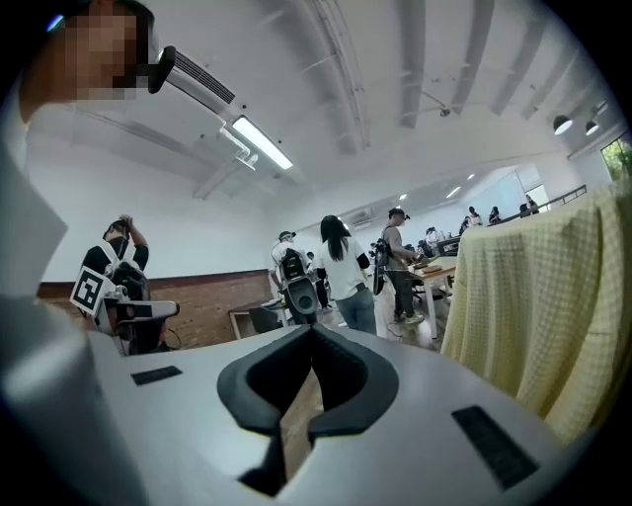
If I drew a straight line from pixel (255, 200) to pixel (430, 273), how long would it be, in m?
3.959 m
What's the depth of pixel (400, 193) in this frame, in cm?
289.9 cm
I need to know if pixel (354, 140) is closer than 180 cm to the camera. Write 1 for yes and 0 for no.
0
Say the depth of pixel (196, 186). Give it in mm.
2292 mm
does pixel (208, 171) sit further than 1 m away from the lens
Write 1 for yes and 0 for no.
1
